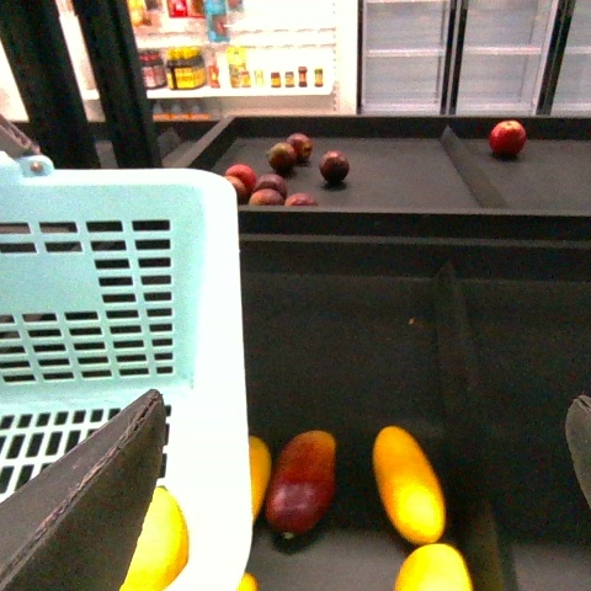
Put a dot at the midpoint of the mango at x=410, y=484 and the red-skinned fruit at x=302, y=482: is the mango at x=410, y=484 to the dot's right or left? right
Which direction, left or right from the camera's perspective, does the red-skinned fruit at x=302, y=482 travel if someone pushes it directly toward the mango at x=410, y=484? right
